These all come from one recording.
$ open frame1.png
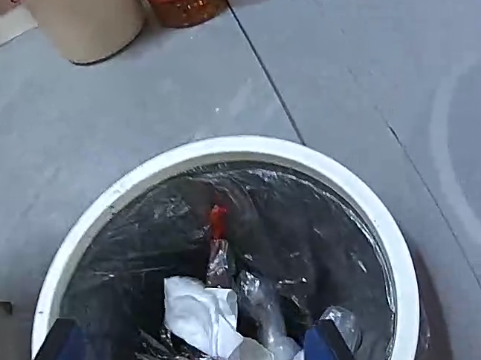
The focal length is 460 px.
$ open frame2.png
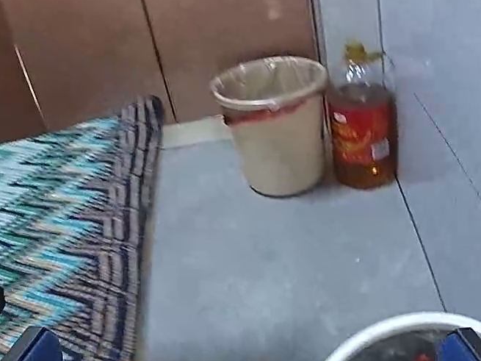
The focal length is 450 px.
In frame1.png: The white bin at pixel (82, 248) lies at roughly 332 millimeters from the camera.
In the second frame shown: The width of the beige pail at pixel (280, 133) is 226 millimeters.
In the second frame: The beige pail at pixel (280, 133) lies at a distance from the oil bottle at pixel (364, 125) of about 194 millimeters.
